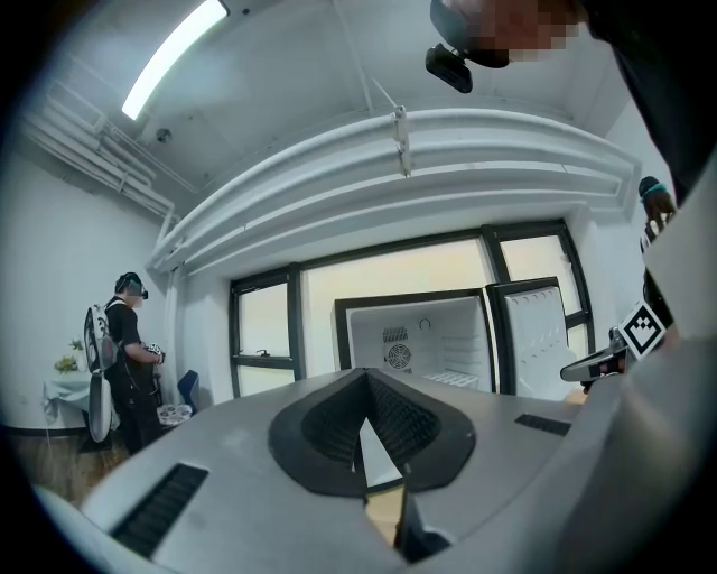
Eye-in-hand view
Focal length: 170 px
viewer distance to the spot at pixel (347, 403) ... 0.085 meters
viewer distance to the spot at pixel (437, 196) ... 1.023 meters
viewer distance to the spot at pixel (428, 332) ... 0.589 meters
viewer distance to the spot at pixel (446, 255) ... 1.251 meters
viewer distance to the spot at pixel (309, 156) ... 0.706 meters
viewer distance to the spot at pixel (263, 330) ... 1.509 meters
